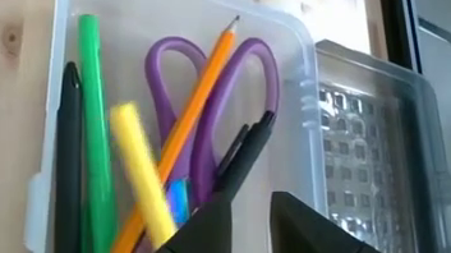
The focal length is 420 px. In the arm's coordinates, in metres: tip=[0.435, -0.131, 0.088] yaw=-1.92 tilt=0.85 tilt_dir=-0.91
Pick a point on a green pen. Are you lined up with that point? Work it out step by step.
Green pen: at (101, 210)
Spot straight below the gripper: (153, 238)
Gap right in the image ≈ -0.020 m
Gap up in the image ≈ 0.011 m
Image right, in the arm's axes = (cos(yaw), sin(yaw)) = (cos(-1.92), sin(-1.92)) = (-0.342, -0.940)
Image up, in the arm's axes = (-sin(yaw), cos(yaw)) = (0.940, -0.342)
Move = gap right × image right + gap up × image up = -0.020 × (-0.342, -0.940) + 0.011 × (0.940, -0.342) = (0.017, 0.015) m
New position = tip + move = (0.435, -0.131) + (0.017, 0.015) = (0.452, -0.116) m
Length of the move = √(0.017² + 0.015²) = 0.023 m
Lined up (within 0.02 m)? 0.023 ≥ 0.02, so no
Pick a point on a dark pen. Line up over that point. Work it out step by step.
Dark pen: at (70, 109)
Spot straight below the gripper: (153, 238)
Gap right in the image ≈ -0.039 m
Gap up in the image ≈ 0.048 m
Image right, in the arm's axes = (cos(yaw), sin(yaw)) = (cos(-1.92), sin(-1.92)) = (-0.342, -0.940)
Image up, in the arm's axes = (-sin(yaw), cos(yaw)) = (0.940, -0.342)
Move = gap right × image right + gap up × image up = -0.039 × (-0.342, -0.940) + 0.048 × (0.940, -0.342) = (0.058, 0.020) m
New position = tip + move = (0.435, -0.131) + (0.058, 0.020) = (0.493, -0.111) m
Length of the move = √(0.058² + 0.020²) = 0.061 m
Lined up already (within 0.02 m)? 0.061 ≥ 0.02, so no
